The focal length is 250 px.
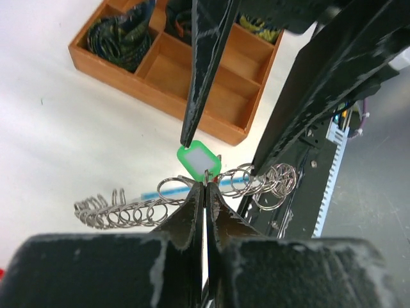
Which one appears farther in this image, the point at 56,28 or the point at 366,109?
the point at 366,109

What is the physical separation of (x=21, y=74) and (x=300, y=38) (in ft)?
1.60

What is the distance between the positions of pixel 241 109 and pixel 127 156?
192 mm

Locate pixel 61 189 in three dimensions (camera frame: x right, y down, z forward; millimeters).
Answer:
(-183, 44, 308)

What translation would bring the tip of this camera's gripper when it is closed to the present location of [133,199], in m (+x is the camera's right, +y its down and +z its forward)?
(-0.097, 0.041, 0.179)

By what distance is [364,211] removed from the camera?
425mm

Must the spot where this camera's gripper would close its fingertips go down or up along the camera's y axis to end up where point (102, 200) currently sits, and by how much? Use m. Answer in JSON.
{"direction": "down", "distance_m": 0.040}

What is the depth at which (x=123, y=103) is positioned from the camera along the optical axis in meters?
0.36

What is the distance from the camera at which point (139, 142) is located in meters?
0.35

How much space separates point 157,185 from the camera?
0.34 metres

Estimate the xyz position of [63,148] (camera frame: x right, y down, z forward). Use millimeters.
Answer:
(-188, -6, 321)

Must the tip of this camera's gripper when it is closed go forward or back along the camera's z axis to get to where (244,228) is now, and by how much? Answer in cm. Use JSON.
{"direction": "back", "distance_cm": 6.9}

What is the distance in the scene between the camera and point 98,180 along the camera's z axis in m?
0.32

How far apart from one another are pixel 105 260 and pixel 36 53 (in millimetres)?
416

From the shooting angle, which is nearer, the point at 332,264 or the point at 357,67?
the point at 332,264

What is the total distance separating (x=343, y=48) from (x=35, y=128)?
1.173 ft

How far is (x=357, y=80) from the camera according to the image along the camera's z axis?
8.7 cm

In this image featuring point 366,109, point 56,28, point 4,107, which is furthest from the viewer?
point 366,109

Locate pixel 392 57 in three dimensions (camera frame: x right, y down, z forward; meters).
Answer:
(0.059, -0.031, 0.080)

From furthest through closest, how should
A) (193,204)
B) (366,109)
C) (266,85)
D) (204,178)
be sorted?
(366,109)
(266,85)
(204,178)
(193,204)

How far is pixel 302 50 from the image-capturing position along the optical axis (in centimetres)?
11.7

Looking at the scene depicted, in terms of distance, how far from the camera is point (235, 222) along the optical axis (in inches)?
3.38

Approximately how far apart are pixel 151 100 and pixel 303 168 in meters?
0.26

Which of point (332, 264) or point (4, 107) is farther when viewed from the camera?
point (4, 107)

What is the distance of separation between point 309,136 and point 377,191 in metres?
0.16

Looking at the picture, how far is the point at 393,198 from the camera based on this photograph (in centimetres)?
45.2

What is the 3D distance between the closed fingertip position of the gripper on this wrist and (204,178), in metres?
0.01
